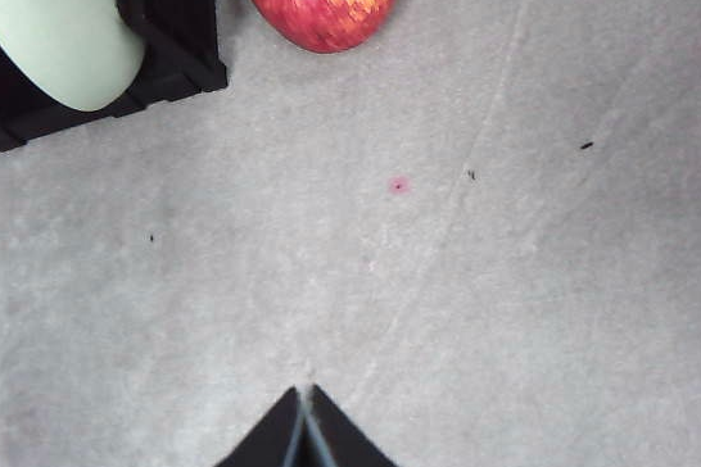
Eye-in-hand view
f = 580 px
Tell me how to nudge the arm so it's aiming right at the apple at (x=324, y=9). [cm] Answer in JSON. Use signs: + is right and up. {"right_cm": 0.9, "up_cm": 9.7}
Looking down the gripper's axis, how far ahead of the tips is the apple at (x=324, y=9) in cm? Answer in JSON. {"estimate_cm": 18.9}
